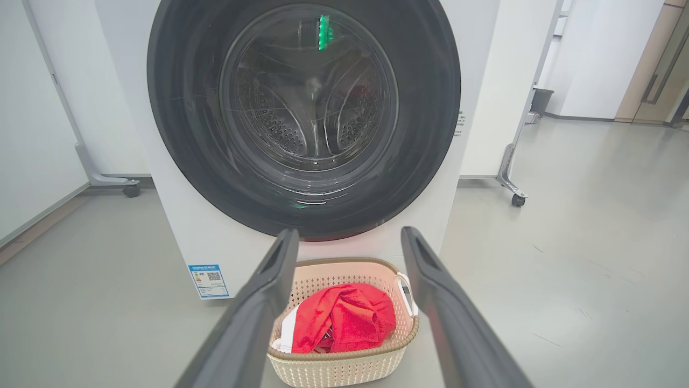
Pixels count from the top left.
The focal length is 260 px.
Question: Which is farther from the spot the photo was taken from, the spot at pixel 381,81 or the spot at pixel 308,145?
Answer: the spot at pixel 308,145

Question: Give the depth of the spot at pixel 396,145 relative to the camera.
Answer: 19.2 inches

Question: What is the distance between the camera and the spot at pixel 303,131?
Answer: 20.6 inches

Question: The spot at pixel 123,346 and the spot at pixel 637,90: which one is nearer to the camera?
Answer: the spot at pixel 123,346

Question: What's the distance to the spot at pixel 375,104 from the camera position?
Answer: 18.8 inches

Question: how far is the spot at pixel 123,346 from the spot at pixel 381,81 in real life
Answer: 27.4 inches

